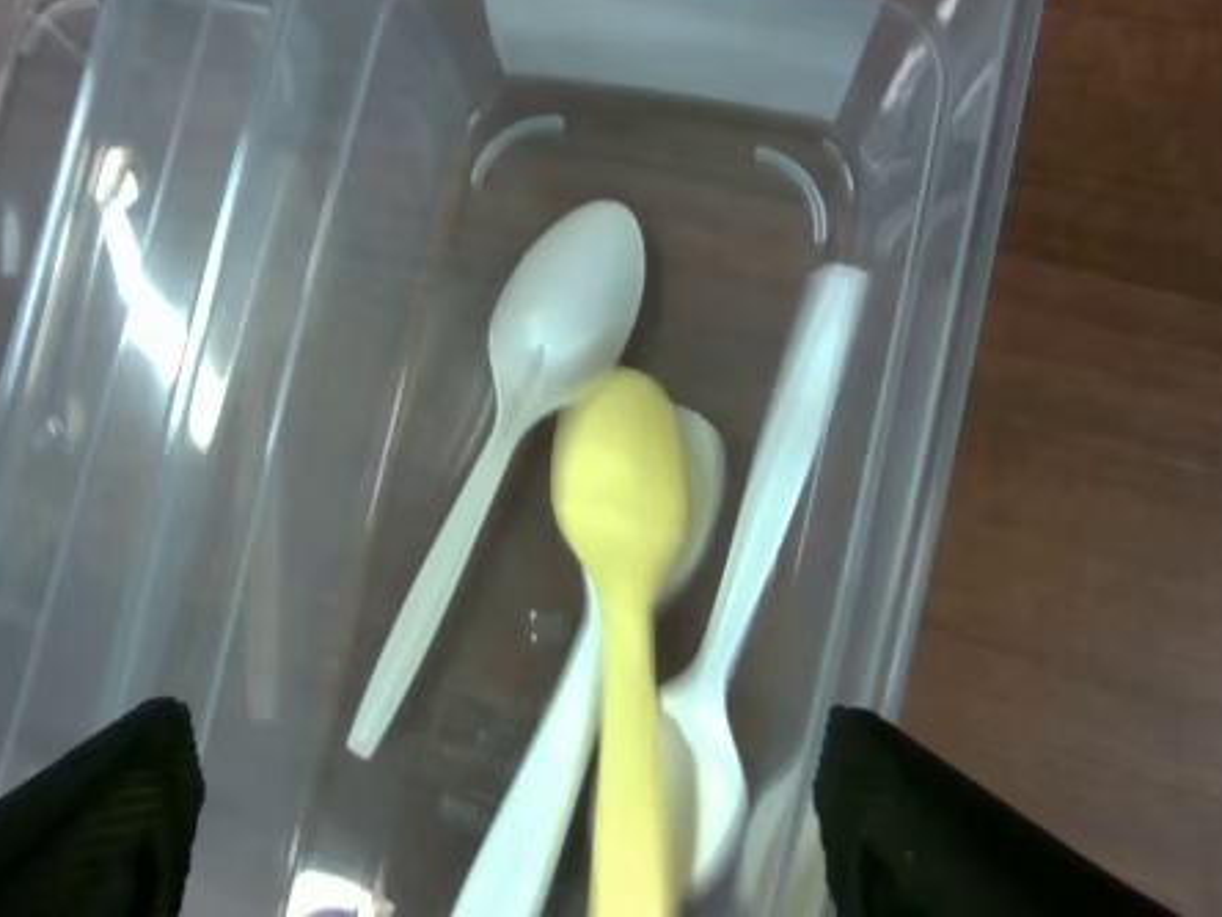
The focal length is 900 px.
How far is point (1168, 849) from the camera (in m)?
0.216
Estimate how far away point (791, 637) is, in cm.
23.6
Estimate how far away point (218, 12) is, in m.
0.280
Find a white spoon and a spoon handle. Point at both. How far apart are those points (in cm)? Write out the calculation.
White spoon: at (565, 307), depth ≈ 23.8 cm
Spoon handle: at (444, 563), depth ≈ 25.0 cm
Gap across the image ≈ 7.7 cm
Depth gap = 25.0 - 23.8 = 1.2 cm
Total distance = sqrt(gap across the image^2 + depth gap^2) = sqrt(7.7^2 + 1.2^2) = 7.8 cm
